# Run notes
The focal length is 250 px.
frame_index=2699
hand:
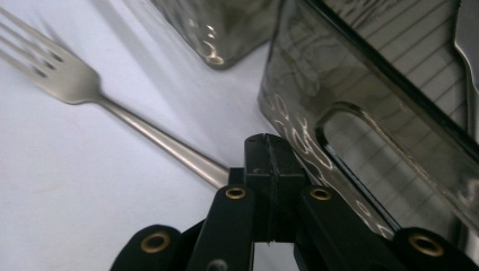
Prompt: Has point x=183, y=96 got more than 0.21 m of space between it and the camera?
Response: nope

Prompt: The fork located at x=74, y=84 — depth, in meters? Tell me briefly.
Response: About 0.129 m from the camera.

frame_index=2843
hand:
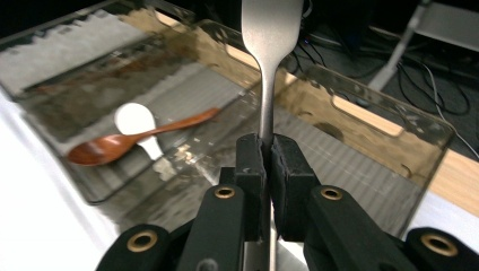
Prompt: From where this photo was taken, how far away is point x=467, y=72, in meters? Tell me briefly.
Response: Estimated at 1.398 m.

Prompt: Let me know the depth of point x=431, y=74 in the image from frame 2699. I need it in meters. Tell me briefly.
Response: 0.137 m from the camera.

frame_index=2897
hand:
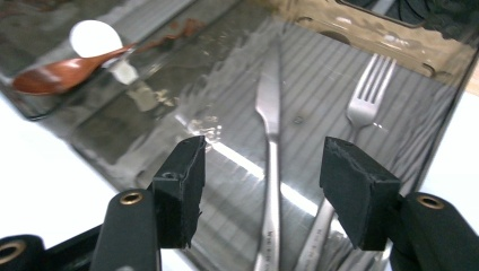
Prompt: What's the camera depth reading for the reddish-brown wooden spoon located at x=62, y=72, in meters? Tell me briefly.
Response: Estimated at 0.228 m.

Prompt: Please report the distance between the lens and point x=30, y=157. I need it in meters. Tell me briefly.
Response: Roughly 0.212 m from the viewpoint.

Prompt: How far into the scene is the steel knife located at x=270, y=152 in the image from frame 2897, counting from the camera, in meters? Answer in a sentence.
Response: It's 0.197 m away.

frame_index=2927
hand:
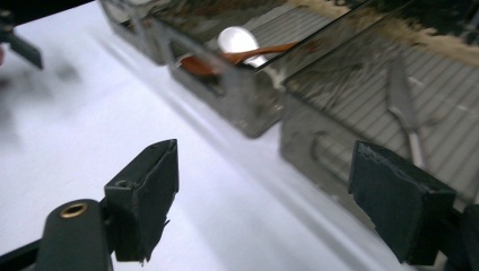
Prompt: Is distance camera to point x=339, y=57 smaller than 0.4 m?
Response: yep

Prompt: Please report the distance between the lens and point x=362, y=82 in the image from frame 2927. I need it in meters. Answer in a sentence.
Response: It's 0.264 m away.

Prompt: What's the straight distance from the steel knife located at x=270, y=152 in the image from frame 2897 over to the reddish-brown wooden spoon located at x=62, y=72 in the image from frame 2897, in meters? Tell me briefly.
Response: Somewhere around 0.206 m.

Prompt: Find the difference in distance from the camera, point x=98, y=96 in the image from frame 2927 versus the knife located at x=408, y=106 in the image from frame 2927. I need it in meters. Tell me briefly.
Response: Close to 0.054 m.

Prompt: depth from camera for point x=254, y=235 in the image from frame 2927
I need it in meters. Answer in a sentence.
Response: I'd say 0.174 m.

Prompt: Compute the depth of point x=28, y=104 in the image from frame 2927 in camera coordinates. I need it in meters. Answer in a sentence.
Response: That's 0.292 m.

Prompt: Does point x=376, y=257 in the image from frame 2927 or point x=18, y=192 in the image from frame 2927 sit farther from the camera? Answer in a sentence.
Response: Point x=18, y=192 in the image from frame 2927 is more distant.

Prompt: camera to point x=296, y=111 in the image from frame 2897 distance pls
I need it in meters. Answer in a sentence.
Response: The depth is 0.219 m.

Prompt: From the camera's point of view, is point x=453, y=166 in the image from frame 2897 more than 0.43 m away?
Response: nope

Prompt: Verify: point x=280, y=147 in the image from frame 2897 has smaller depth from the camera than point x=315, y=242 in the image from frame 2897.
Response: nope

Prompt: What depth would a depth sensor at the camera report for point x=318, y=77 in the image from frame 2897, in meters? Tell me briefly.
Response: 0.237 m, roughly.

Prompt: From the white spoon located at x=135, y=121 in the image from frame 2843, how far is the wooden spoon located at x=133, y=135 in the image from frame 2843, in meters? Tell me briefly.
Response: About 0.028 m apart.

